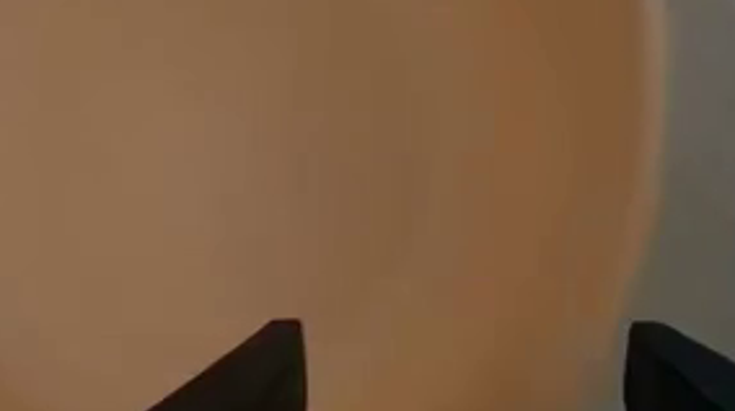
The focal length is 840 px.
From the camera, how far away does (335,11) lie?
15.7 centimetres

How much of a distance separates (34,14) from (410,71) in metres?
0.079

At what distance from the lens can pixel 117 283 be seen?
169 mm

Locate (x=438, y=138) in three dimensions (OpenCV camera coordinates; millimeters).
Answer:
(13, -12, 151)

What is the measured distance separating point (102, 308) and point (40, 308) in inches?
0.54

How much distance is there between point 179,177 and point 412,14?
0.055 m

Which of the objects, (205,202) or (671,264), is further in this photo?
(205,202)

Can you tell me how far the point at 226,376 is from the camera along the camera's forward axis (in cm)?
8.8

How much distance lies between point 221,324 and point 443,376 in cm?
4.5

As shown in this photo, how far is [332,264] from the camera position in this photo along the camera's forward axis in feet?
0.517

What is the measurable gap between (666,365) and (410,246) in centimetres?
7.0

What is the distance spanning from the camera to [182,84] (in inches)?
6.54

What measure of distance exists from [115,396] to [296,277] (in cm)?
4.5

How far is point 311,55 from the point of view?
0.158m

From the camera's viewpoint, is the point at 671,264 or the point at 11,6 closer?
the point at 671,264

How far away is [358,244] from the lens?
156 millimetres

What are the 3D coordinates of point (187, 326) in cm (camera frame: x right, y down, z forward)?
(-3.5, 2.4, 16.5)

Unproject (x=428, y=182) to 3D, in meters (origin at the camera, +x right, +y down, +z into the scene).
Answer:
(0.011, -0.004, 0.152)

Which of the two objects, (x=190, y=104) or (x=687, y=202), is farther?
(x=190, y=104)

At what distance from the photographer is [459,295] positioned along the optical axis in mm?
149

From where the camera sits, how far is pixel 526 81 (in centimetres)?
14.4
